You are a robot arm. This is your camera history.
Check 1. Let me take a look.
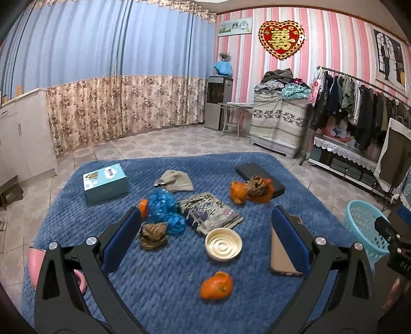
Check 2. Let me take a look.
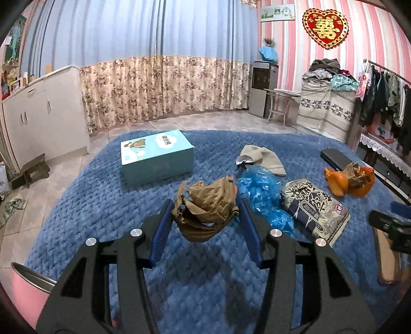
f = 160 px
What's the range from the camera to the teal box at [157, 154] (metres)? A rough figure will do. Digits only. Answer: 0.22
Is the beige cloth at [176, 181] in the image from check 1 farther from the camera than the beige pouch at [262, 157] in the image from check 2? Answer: yes
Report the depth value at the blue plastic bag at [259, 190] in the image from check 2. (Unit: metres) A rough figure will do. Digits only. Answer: 0.17
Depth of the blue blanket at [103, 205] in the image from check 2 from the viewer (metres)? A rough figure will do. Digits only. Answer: 0.18
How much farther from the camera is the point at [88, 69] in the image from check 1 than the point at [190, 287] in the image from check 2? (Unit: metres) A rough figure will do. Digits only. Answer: 1.27
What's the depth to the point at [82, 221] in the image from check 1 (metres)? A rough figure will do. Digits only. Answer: 0.24
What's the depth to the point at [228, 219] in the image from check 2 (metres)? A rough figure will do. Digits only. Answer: 0.11
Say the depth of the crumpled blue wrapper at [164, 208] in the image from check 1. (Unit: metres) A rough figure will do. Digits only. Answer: 0.28
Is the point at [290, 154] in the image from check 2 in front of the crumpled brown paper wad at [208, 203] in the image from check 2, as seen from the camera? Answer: no
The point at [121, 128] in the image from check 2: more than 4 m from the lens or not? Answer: no
